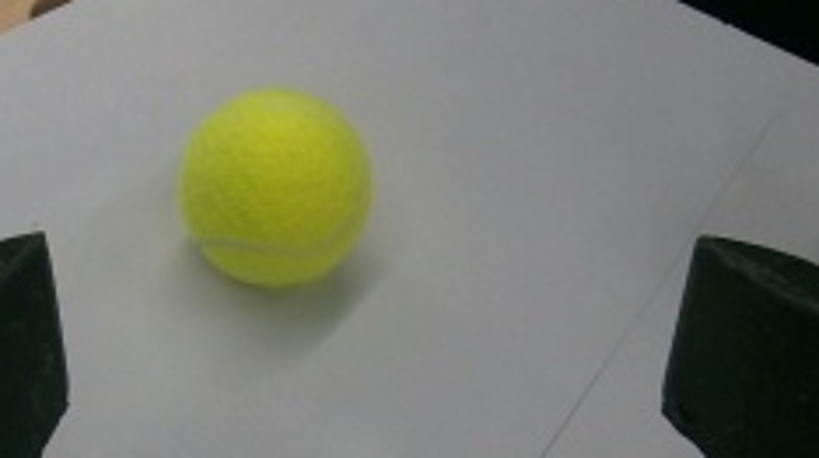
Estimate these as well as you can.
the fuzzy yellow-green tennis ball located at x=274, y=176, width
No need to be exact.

approximately 0.06 m

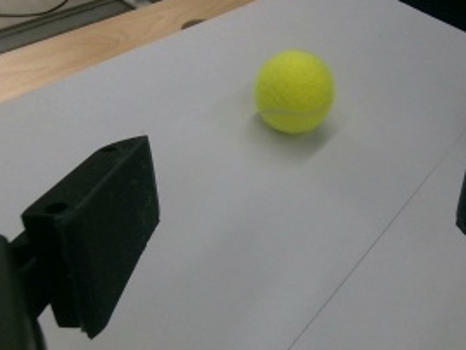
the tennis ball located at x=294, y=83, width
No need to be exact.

approximately 0.06 m

